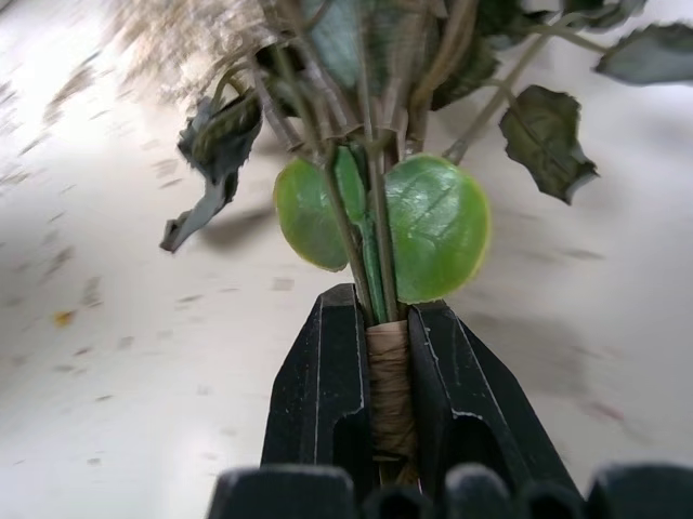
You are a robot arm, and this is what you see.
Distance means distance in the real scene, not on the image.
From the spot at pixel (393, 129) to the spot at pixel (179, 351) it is 90 mm.
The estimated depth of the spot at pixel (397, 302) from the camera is 86 mm.
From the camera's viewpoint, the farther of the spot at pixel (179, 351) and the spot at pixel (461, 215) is the spot at pixel (179, 351).
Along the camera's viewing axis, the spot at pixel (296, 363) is 74 mm out.
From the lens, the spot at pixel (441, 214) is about 81 mm away.
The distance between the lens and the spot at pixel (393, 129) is 86 mm.
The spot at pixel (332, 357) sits 71 mm from the camera.
